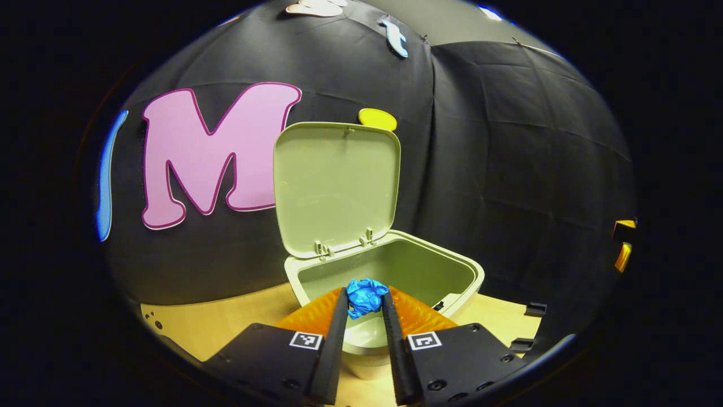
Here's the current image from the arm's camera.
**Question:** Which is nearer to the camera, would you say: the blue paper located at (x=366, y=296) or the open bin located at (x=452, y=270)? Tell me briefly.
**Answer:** The blue paper, I think.

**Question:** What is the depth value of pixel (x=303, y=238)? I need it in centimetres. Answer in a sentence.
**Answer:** That's 23.5 centimeters.

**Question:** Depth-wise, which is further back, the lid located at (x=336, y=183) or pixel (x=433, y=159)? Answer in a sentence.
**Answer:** The farther one is pixel (x=433, y=159).

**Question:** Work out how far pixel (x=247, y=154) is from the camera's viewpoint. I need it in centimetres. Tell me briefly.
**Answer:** About 27.2 centimeters.

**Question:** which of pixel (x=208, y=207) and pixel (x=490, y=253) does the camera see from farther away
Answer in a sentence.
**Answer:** The more distant is pixel (x=490, y=253).

